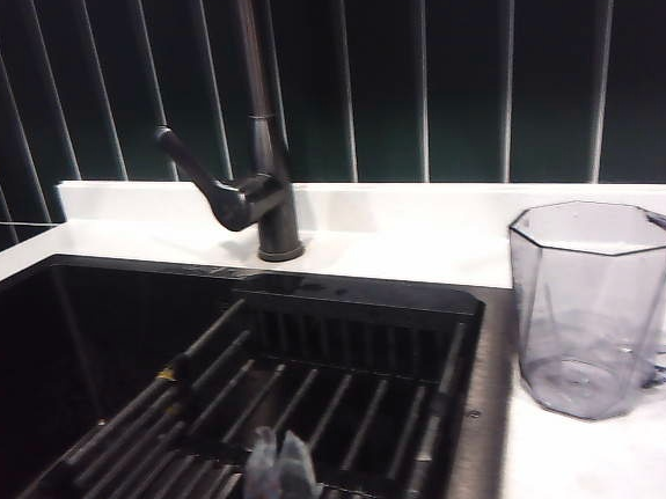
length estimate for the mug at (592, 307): 119 millimetres.
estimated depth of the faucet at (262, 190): 482 millimetres.
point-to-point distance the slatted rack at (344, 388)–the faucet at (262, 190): 190 millimetres.
